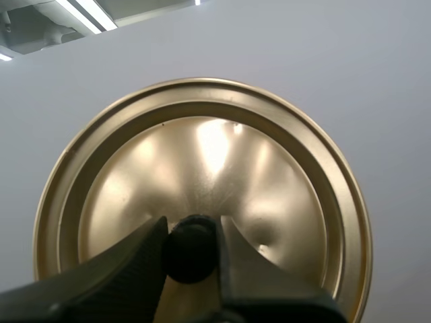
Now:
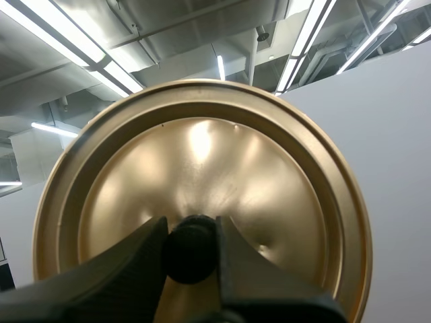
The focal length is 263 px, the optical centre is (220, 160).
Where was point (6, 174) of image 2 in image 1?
out of view
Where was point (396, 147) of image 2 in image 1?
[396, 66]
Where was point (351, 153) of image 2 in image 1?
[343, 69]
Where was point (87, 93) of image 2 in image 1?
[35, 11]
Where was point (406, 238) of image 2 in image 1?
[389, 173]
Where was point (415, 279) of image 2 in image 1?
[389, 217]
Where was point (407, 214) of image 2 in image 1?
[395, 146]
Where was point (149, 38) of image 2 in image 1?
out of view
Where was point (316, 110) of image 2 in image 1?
[308, 10]
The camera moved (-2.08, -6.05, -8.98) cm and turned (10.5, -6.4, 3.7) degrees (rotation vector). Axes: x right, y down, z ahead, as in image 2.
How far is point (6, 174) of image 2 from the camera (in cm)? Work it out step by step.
In image 1: out of view, so can't triangulate
Estimated depth ≈ 398.5 cm
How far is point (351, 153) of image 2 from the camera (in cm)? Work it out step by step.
In image 1: (343, 69)
Lens distortion: small
Without the rotation = (343, 69) rotated by (-10.5, 6.4, -3.7) degrees = (369, 108)
Disparity in y = 108 - 153 = -45 px
Pixels from centre = 108 - 160 = -52 px
Depth = (focal length * move down - pixels from centre * move ahead) / disparity = (263 * (-6.05) - (-52) * (-8.98)) / (-45) = (-1591.15 - 466.96) / (-45) = -2058.11 / (-45) = 45.7 cm
